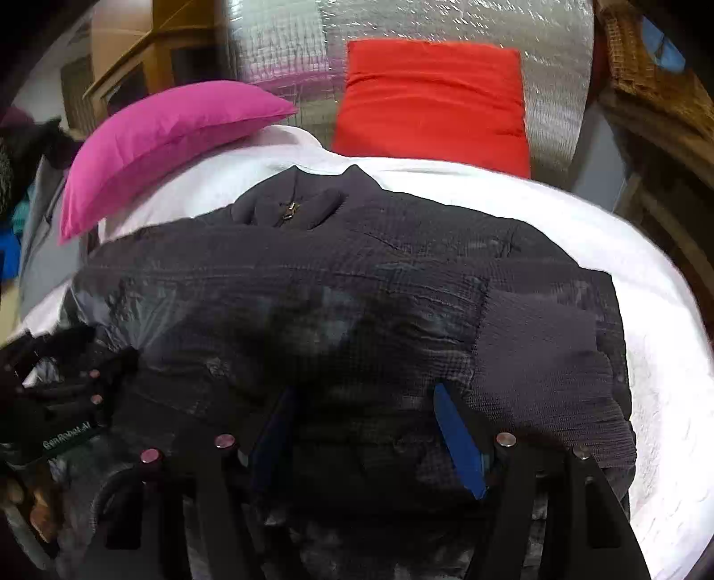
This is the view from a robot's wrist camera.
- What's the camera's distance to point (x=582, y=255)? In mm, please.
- I'd say 221 millimeters.
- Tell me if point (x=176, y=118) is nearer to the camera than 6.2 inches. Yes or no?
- No.
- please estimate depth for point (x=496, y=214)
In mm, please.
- Its depth is about 267 millimeters.
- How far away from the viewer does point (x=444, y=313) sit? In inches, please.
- I'd estimate 4.9 inches.
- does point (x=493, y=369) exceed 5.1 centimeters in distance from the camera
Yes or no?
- Yes.
